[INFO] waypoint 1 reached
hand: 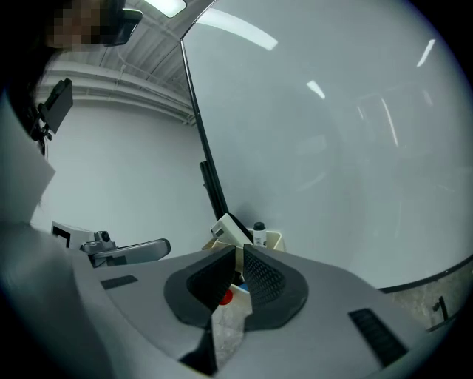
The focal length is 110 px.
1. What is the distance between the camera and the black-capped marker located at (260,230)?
The black-capped marker located at (260,230) sits about 195 mm away.
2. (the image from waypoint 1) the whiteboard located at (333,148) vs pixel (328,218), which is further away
Pixel (328,218) is deeper.
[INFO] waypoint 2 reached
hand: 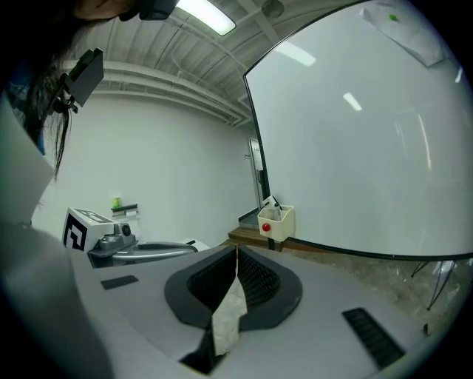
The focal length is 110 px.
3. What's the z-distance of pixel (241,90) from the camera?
That's 1650 mm.
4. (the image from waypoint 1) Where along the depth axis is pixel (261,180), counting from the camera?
About 197 mm from the camera.
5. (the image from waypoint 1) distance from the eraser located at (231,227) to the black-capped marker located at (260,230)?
Best guess: 55 mm.
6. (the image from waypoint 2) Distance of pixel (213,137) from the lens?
The camera is 2046 mm from pixel (213,137).
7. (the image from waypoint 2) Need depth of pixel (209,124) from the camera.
I'd estimate 1990 mm.
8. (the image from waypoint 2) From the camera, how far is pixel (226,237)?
I'd estimate 2065 mm.
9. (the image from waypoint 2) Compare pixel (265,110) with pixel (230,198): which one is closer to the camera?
It looks like pixel (265,110) is nearer.
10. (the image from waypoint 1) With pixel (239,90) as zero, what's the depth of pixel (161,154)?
Around 1266 mm deeper.
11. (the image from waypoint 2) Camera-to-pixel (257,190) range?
Its depth is about 3103 mm.
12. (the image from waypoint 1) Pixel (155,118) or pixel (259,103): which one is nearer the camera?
That's pixel (259,103).
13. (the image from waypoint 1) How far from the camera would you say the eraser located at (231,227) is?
200 mm.
